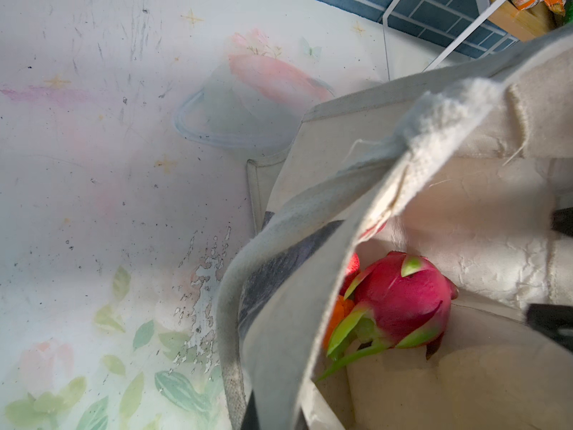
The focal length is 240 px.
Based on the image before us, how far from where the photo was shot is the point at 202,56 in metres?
0.343

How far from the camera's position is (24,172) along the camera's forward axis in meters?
0.221

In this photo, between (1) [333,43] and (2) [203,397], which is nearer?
(2) [203,397]

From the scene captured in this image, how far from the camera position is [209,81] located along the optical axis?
1.104ft

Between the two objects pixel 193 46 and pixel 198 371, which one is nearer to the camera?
pixel 198 371

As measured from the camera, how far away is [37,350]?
0.188 m

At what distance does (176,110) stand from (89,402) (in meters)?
0.301

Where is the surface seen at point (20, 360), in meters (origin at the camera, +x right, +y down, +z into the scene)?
(-0.225, 0.114, 0.183)

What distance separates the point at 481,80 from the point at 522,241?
0.214m

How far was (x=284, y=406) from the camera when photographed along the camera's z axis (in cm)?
5.9

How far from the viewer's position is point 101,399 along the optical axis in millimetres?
197

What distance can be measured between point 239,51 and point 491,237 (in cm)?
38.7

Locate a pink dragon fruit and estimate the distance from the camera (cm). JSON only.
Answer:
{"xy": [401, 297], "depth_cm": 21.2}

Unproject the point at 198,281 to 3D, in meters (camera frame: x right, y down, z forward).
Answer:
(-0.098, 0.070, 0.258)

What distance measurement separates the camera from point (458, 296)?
24.6 centimetres

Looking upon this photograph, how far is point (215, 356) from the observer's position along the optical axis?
0.800ft

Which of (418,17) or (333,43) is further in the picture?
(418,17)

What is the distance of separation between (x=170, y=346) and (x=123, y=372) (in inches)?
1.72
